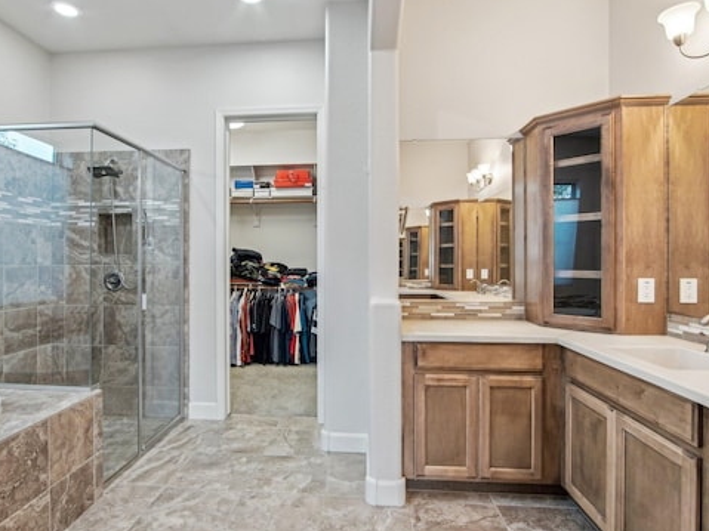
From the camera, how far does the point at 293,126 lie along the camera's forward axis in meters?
4.66

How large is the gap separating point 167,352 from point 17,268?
3.68 feet

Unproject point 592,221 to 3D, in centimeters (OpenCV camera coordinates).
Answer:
(128, -25, 229)

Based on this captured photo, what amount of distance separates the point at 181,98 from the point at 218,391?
223cm

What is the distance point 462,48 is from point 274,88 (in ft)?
4.35

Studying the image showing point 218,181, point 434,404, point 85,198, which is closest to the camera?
point 434,404

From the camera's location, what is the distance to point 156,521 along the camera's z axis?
1.84 m

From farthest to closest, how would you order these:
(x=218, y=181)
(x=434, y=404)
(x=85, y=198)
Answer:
(x=218, y=181) > (x=85, y=198) > (x=434, y=404)

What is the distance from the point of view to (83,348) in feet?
7.86

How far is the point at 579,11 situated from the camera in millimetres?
2589

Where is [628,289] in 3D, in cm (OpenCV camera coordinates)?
(138, 12, 218)

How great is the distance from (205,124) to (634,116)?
8.80 ft

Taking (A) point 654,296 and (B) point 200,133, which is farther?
(B) point 200,133

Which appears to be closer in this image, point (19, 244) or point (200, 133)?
point (19, 244)

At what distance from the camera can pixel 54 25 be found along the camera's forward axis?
8.54 feet

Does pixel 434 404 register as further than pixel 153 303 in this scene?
No

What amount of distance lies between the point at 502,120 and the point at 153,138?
249 centimetres

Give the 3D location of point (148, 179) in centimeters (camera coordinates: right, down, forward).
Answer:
(-148, -62, 277)

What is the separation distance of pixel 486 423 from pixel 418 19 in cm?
243

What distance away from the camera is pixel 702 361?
1.81 metres

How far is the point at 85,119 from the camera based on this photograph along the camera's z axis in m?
2.96

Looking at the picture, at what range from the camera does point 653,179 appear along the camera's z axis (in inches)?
84.7

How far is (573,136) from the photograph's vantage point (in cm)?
232
